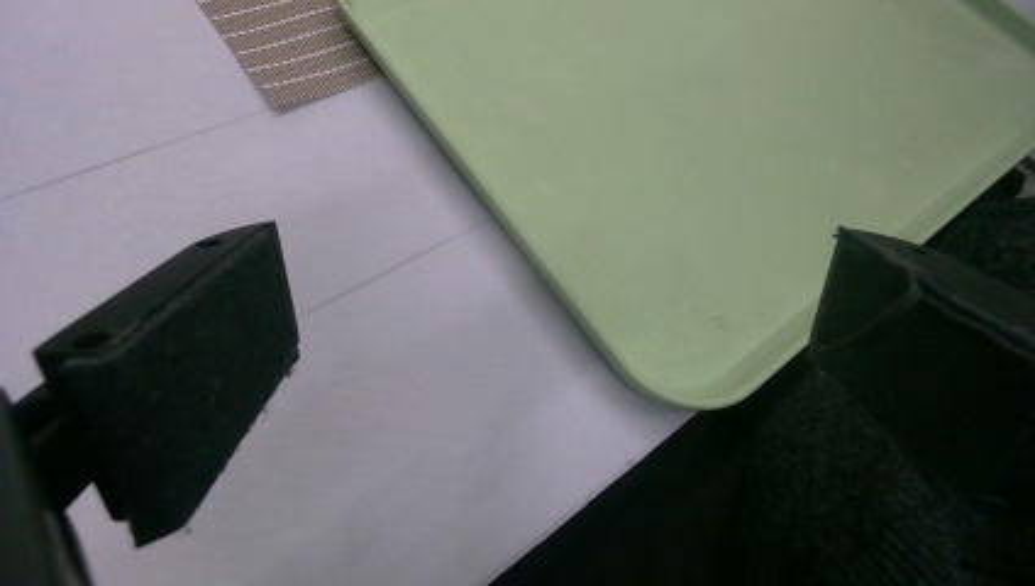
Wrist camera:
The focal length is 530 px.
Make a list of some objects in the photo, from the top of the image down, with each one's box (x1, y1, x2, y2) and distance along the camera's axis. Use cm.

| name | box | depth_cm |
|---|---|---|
| light green tray | [342, 0, 1035, 408] | 24.0 |
| brown woven placemat | [198, 0, 381, 107] | 23.7 |

